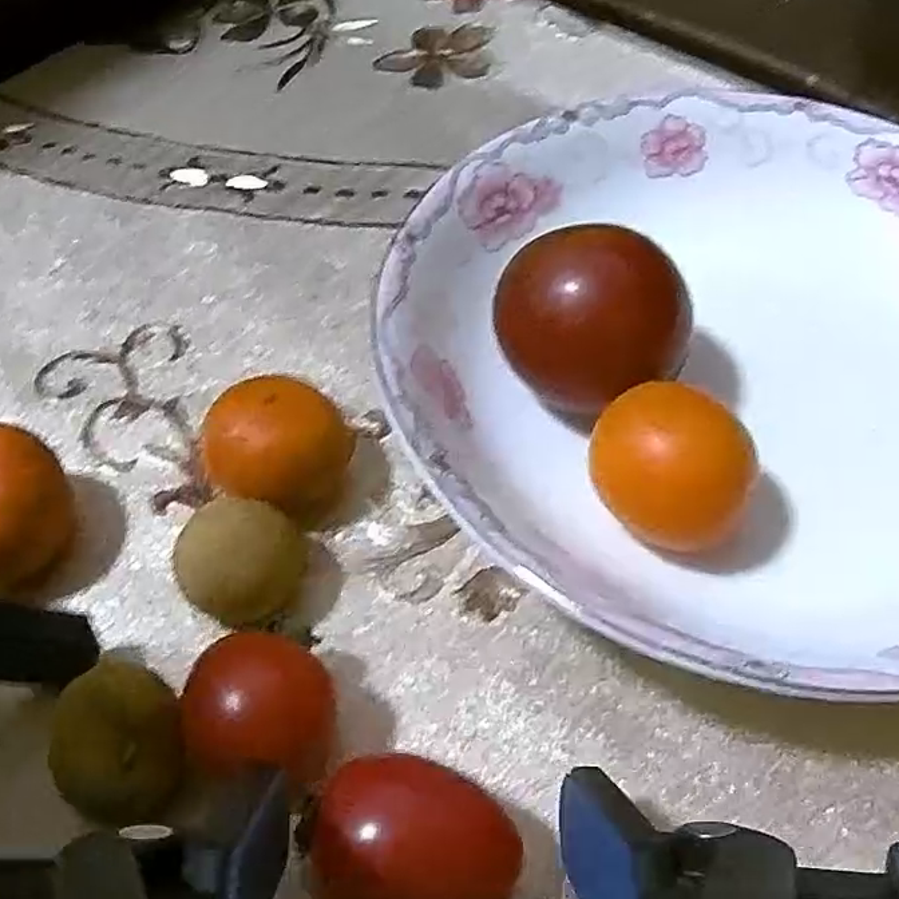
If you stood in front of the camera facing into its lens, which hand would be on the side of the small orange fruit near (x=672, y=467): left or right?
left
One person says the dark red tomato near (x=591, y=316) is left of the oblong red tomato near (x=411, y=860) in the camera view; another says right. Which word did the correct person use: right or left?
right
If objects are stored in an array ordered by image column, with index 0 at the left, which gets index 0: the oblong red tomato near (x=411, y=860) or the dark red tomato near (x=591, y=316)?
the oblong red tomato
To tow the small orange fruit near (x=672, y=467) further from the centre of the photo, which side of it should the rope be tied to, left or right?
right
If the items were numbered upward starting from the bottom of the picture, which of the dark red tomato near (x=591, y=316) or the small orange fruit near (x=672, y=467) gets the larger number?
the dark red tomato
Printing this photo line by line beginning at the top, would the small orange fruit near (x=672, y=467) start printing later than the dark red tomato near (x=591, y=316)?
yes
